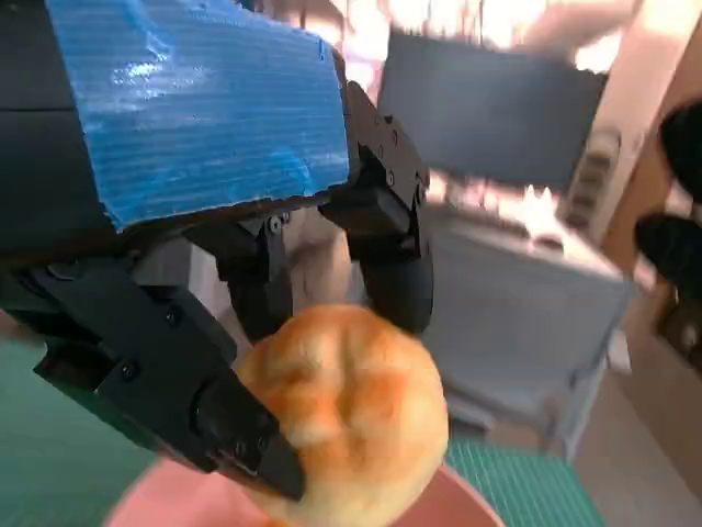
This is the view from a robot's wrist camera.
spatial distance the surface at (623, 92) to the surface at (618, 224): 1.087m
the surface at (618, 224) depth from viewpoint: 3.722m
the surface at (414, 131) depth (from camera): 1.107m
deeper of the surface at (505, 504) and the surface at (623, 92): the surface at (623, 92)
